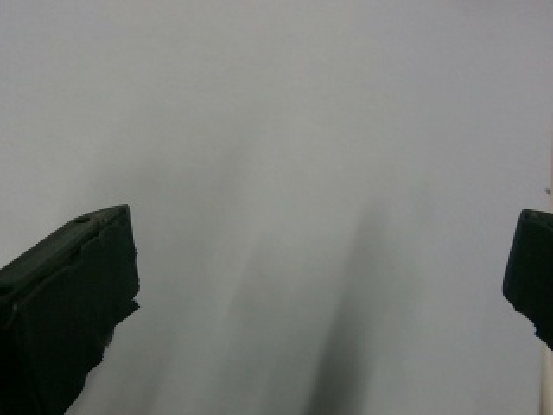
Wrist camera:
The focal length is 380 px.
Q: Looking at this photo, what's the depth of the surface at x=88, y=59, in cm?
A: The surface at x=88, y=59 sits about 17.9 cm away.
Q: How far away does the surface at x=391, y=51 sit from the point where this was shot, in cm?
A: It's about 19.5 cm away.
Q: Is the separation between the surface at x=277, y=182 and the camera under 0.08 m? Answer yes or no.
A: No.
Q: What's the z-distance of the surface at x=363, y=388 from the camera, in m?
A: 0.139 m.
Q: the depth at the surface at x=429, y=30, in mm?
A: It's roughly 202 mm from the lens.
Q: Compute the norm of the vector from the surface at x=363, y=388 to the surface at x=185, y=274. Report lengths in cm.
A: That's roughly 8.0 cm.
